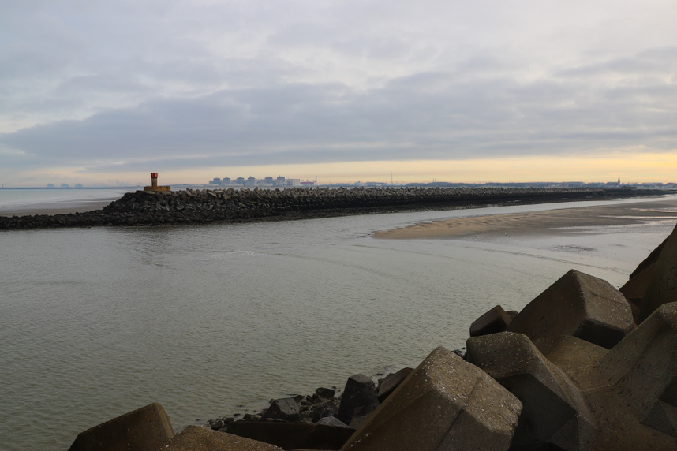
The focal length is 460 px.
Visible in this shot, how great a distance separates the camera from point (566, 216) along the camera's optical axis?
2589 cm

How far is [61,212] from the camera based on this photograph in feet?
114

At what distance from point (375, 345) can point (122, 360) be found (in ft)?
9.98

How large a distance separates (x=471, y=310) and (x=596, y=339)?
13.3 ft

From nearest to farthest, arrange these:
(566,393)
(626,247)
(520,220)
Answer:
(566,393)
(626,247)
(520,220)

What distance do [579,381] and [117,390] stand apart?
4.30m

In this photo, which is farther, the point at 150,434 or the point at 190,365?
the point at 190,365

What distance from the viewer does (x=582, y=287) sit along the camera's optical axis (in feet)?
11.5

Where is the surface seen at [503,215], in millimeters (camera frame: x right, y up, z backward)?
(9905, 591, -27478)

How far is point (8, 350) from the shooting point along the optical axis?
239 inches

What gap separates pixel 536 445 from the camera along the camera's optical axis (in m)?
2.31

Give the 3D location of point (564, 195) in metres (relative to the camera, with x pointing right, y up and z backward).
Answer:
(28.58, 3.73, -57.44)

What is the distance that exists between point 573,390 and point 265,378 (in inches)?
130

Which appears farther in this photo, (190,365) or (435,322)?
(435,322)

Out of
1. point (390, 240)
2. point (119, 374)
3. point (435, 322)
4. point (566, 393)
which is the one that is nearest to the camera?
point (566, 393)

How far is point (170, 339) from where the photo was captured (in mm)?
6332

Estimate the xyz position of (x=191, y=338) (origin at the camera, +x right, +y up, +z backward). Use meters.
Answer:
(-1.98, -1.53, -6.33)

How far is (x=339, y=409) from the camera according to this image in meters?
3.92

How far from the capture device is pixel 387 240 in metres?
16.4

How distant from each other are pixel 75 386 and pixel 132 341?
4.50ft

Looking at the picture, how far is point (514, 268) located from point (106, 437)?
9.66m

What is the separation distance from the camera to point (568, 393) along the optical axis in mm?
2369
